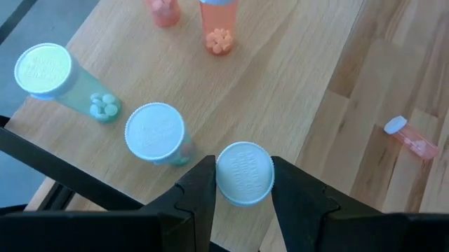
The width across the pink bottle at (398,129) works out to 1.0 inches.
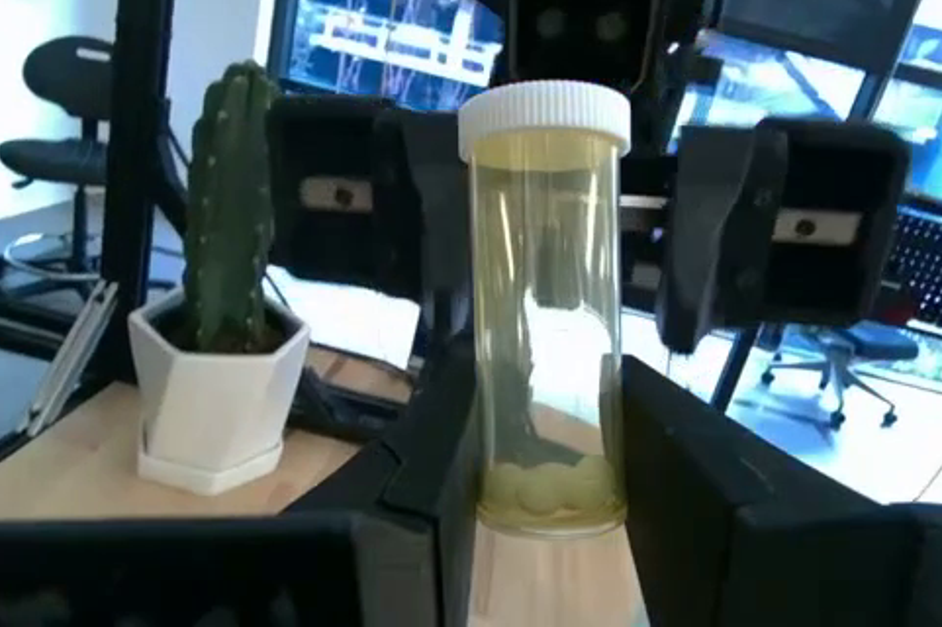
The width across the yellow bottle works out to 0.9 inches.
